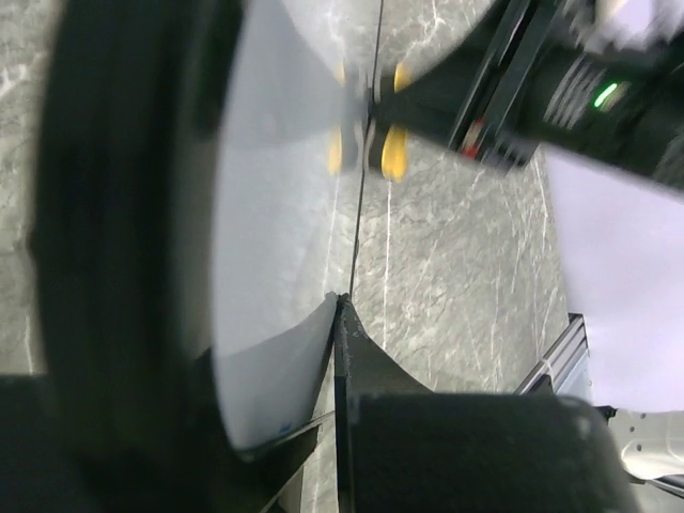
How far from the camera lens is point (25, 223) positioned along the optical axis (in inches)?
8.84

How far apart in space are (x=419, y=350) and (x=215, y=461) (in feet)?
1.42

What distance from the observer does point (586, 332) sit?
79.9 cm

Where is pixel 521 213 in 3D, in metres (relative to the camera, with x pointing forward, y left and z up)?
(0.624, -0.271, 0.069)

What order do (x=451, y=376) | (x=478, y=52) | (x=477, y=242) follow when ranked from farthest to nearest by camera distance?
(x=477, y=242) → (x=451, y=376) → (x=478, y=52)

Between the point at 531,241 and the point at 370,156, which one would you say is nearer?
the point at 370,156

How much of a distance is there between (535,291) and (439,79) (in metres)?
0.50

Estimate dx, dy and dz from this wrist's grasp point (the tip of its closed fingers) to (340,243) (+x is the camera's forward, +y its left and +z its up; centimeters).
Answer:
(22.7, -0.6, 3.2)

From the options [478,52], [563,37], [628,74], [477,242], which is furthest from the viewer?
[477,242]

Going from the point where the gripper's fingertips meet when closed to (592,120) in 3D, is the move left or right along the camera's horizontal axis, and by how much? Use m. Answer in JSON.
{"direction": "right", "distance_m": 0.130}

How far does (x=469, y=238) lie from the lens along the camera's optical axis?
525mm

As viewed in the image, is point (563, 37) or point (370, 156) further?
point (370, 156)

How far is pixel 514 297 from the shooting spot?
1.986ft

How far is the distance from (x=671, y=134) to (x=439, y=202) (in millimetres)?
301

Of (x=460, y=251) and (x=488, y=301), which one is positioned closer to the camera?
(x=460, y=251)

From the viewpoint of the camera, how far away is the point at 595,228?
28.45 inches

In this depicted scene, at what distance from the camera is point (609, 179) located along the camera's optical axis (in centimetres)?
68.2

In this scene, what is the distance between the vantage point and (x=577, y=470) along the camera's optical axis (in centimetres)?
3.0

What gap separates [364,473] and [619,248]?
828 millimetres

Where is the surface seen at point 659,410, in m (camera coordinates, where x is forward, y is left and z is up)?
(0.754, -0.583, -0.277)

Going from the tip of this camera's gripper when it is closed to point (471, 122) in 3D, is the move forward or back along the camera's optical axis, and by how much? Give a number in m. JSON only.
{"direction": "forward", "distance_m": 0.082}

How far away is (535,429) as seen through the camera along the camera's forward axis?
3.1 centimetres

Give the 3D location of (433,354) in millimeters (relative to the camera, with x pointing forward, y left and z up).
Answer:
(471, -105, -107)

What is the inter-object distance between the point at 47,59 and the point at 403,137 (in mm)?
217

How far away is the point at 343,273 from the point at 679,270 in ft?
1.99

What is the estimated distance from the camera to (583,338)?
0.79 metres

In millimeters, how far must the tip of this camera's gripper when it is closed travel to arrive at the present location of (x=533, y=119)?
161
